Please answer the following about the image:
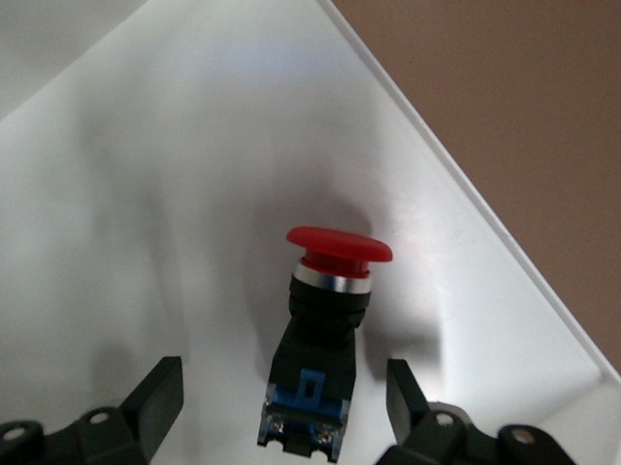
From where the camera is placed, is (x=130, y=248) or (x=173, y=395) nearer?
(x=173, y=395)

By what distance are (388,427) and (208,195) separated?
12.6cm

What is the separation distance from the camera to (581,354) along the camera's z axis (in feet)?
0.499

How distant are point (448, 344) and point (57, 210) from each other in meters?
0.181

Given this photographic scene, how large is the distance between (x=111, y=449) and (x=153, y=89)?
0.138 m

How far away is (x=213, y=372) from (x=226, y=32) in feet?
0.484

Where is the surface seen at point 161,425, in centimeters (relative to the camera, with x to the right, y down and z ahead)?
(-5.3, 6.7, 13.0)

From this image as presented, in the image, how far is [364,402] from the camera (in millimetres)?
159

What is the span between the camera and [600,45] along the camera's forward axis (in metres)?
0.163

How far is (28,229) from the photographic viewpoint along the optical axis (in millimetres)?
168

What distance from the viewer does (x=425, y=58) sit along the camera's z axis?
166mm

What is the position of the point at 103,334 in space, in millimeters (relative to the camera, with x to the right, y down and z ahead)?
(-94, 45, 167)

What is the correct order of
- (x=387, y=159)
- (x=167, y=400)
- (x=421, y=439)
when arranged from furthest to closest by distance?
(x=387, y=159) > (x=167, y=400) > (x=421, y=439)

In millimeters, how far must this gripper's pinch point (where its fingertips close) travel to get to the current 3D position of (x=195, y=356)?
41

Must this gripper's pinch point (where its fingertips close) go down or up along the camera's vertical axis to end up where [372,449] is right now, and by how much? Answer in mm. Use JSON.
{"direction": "down", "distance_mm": 33}

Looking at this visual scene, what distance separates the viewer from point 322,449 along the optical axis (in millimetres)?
133

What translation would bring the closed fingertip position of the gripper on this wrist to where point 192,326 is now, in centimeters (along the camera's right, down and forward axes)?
(-4.2, -1.9, 0.0)

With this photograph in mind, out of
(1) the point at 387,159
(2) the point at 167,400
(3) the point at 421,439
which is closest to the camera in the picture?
(3) the point at 421,439

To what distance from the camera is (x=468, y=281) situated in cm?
15.5

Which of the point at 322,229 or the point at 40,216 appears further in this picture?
the point at 40,216

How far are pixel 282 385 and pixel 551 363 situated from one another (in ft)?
0.365

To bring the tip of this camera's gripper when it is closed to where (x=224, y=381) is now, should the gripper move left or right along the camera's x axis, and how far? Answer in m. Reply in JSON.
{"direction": "left", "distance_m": 0.028}

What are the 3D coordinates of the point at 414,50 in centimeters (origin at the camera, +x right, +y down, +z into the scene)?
(4.5, -8.2, 16.6)

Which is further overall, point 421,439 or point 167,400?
point 167,400

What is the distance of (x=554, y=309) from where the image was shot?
152 mm

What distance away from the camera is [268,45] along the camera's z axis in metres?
0.159

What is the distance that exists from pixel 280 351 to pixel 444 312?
72mm
